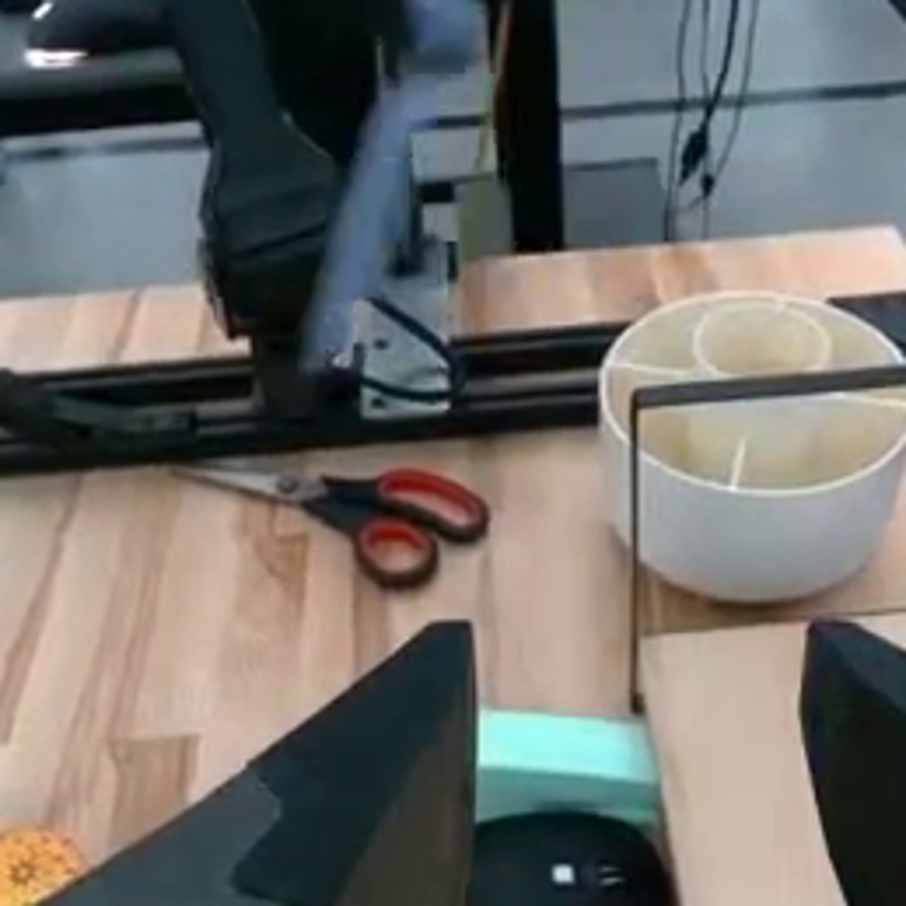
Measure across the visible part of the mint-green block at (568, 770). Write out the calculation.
Actual size ≈ 3.5 cm
Edges: (567, 806), (571, 719)
Size in pixels = √((571 - 567)² + (806 - 719)²) = 87 px
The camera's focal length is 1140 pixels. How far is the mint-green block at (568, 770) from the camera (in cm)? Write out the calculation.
Depth = focal length · actual size / size in pixels = 1140 · 3.5 / 87 = 45.9 cm
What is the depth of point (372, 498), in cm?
62.6
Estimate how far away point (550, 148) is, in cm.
168.3
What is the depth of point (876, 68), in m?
3.000
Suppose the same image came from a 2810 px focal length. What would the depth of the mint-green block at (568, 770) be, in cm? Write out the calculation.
Depth = focal length · actual size / size in pixels = 2810 · 3.5 / 87 = 113.0 cm
